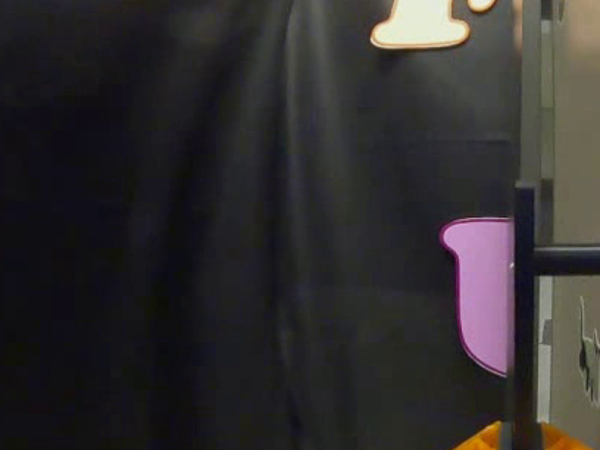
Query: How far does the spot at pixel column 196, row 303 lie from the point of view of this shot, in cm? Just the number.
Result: 32.9
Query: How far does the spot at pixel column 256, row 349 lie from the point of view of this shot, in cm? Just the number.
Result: 36.7
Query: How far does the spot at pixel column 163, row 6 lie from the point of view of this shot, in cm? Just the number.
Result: 28.5
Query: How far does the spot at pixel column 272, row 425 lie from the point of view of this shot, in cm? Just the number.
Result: 36.6
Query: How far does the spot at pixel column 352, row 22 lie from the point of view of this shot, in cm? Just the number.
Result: 37.6
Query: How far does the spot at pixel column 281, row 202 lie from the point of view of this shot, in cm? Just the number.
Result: 38.9
